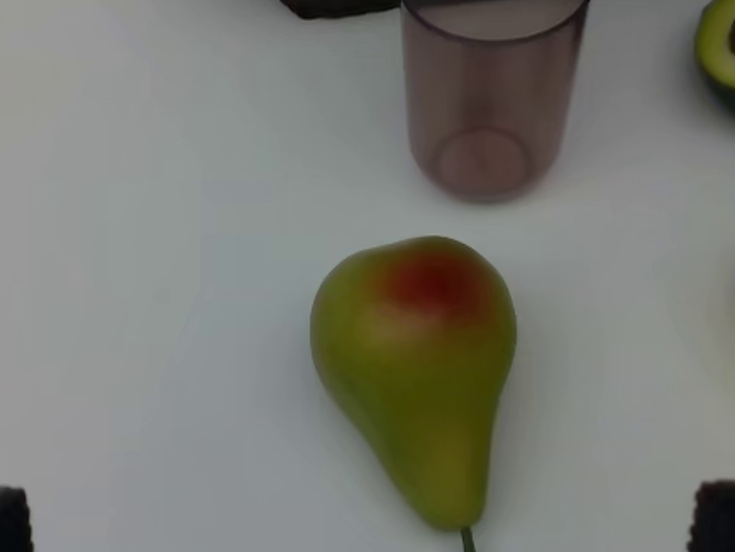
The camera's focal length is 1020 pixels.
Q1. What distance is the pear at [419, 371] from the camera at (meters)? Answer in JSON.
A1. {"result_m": 0.334}

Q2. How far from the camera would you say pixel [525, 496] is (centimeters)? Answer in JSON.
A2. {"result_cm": 36.2}

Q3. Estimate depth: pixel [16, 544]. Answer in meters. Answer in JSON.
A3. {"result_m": 0.115}

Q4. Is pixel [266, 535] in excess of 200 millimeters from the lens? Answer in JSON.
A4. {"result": true}

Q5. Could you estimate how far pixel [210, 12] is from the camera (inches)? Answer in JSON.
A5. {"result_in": 20.1}

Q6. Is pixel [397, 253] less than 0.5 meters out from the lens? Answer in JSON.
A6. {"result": true}

